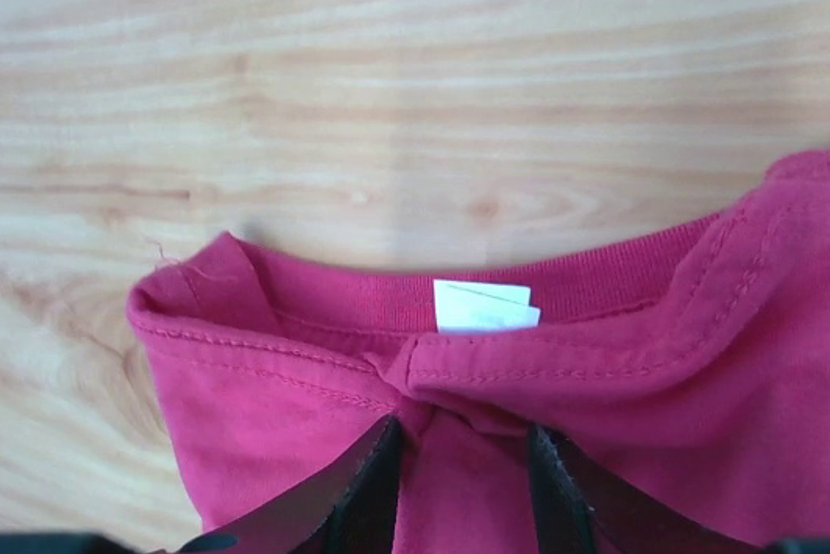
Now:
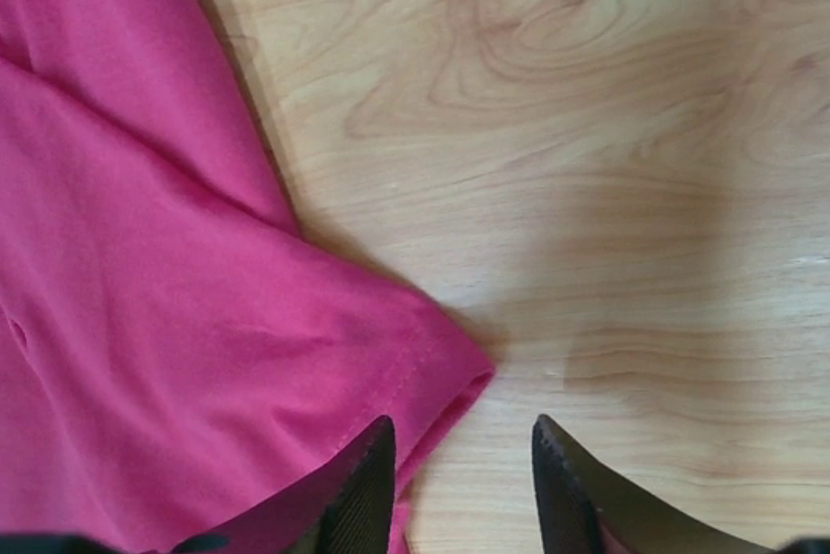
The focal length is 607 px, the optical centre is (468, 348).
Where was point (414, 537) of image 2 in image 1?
out of view
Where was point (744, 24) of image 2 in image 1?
out of view
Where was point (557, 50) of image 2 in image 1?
out of view
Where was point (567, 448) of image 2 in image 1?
on the gripper
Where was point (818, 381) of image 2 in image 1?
out of view
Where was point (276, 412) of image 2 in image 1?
out of view
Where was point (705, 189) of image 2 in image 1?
out of view
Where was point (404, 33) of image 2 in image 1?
out of view
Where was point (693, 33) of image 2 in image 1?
out of view
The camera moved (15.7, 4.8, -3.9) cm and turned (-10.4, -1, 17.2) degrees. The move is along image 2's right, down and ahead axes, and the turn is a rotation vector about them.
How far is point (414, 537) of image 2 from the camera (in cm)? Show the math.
In image 1: out of view, so can't triangulate
Depth by eye: about 20.1 cm
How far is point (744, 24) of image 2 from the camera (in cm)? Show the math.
In image 1: out of view, so can't triangulate
Depth by eye: about 11.5 cm
